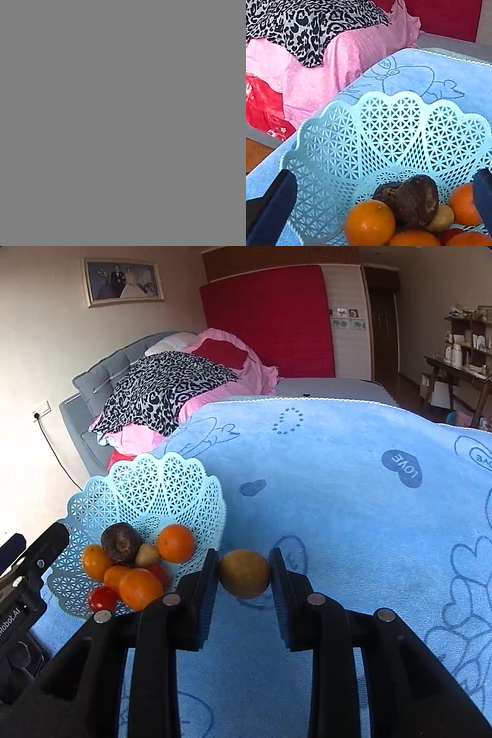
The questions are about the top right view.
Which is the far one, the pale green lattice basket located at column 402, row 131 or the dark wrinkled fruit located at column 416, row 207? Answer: The pale green lattice basket.
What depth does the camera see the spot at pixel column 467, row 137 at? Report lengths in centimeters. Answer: 26.4 cm.
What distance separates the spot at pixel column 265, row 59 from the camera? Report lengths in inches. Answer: 45.1 in.
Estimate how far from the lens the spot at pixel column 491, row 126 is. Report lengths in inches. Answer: 13.6 in.
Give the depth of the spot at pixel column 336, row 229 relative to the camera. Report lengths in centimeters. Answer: 19.3 cm.
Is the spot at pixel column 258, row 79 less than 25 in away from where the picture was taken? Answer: No.
